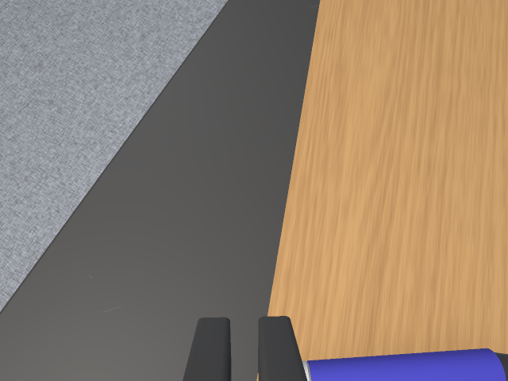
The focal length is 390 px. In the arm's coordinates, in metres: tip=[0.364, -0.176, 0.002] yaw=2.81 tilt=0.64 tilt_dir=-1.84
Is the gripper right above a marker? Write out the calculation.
Marker: at (413, 367)
Spot straight below the gripper: (250, 324)
Offset right in the image ~ 0.070 m
Offset up in the image ~ -0.017 m
Image right, in the arm's axes = (cos(yaw), sin(yaw)) = (cos(2.81), sin(2.81)) = (-0.946, 0.326)
Image up, in the arm's axes = (-sin(yaw), cos(yaw)) = (-0.326, -0.946)
Move = offset right * image right + offset up * image up = 0.070 * (-0.946, 0.326) + (-0.017) * (-0.326, -0.946) = (-0.061, 0.039) m
New position = tip + move = (0.364, -0.176) + (-0.061, 0.039) = (0.303, -0.137) m
Distance to move = sqrt((-0.061)**2 + 0.039**2) = 0.072 m
Lined up (within 0.02 m)? 0.072 >= 0.02, so no
